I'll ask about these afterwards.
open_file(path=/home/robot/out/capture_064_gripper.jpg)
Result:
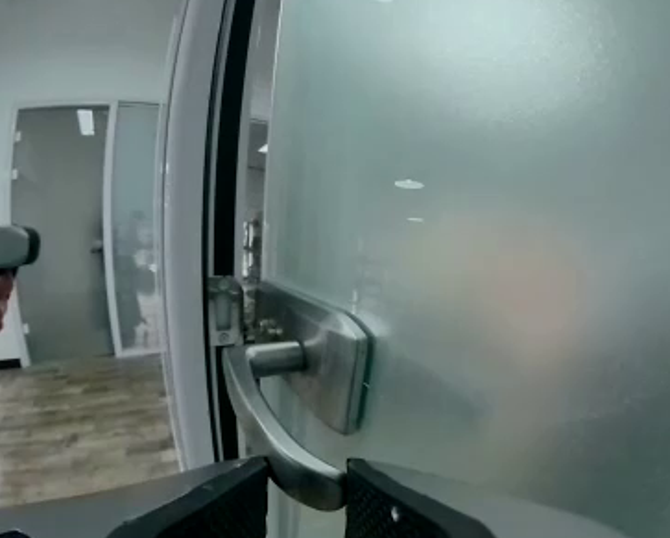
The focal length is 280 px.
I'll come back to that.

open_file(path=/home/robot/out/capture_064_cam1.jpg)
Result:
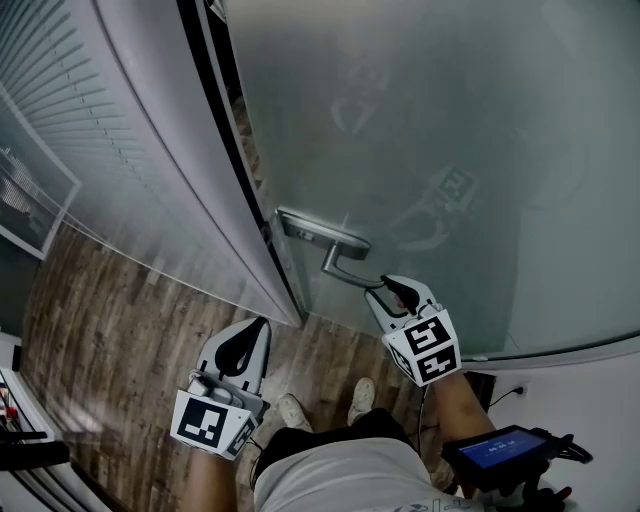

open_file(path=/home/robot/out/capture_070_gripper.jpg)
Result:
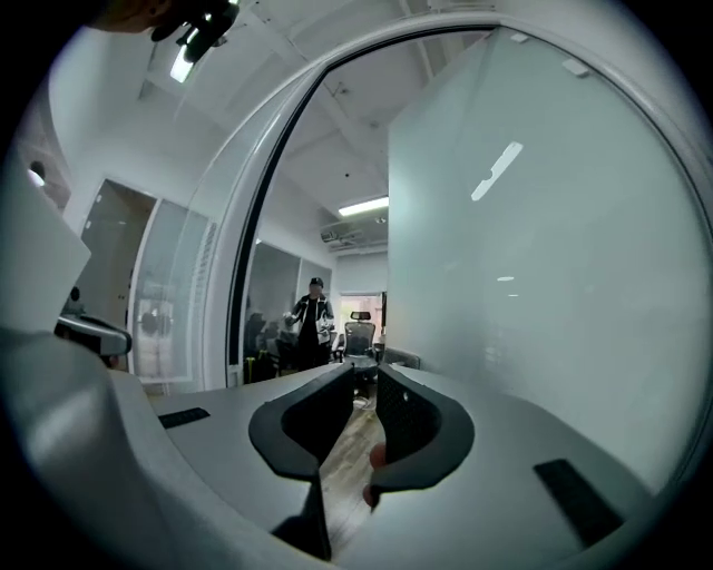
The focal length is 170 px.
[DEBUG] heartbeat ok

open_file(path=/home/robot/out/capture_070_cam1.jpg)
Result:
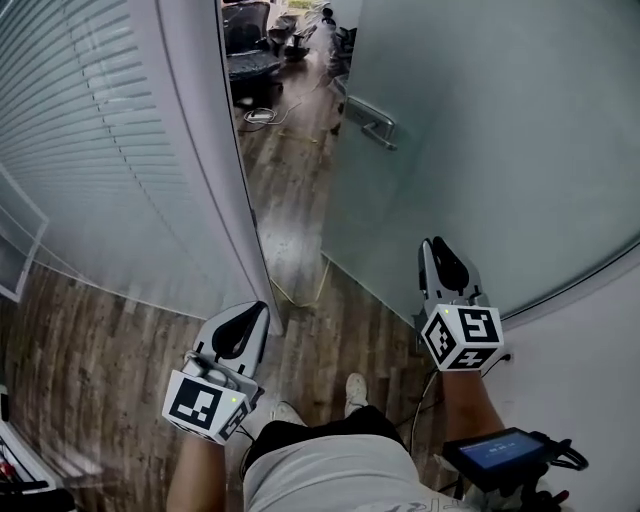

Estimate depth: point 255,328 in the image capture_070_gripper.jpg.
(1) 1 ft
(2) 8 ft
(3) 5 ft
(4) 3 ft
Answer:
2
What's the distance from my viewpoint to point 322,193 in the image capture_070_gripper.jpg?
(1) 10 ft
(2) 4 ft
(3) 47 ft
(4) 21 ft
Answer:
1
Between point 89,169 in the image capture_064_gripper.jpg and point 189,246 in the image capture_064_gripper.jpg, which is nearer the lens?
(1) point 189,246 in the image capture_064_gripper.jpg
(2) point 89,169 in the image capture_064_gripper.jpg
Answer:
1
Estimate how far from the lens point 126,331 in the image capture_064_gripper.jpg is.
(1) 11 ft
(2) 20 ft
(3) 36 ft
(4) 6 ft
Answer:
4
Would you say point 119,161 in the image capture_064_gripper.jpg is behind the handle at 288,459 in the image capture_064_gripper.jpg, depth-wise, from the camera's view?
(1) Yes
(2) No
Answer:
1
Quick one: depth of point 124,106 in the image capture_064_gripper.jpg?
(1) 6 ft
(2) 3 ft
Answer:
1
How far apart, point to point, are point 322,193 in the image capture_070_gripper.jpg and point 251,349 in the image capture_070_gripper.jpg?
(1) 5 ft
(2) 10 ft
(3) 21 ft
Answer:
2
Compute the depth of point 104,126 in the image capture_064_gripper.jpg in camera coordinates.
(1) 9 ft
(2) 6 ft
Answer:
2
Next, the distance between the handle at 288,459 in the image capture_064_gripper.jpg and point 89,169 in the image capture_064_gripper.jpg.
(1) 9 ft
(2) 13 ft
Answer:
1
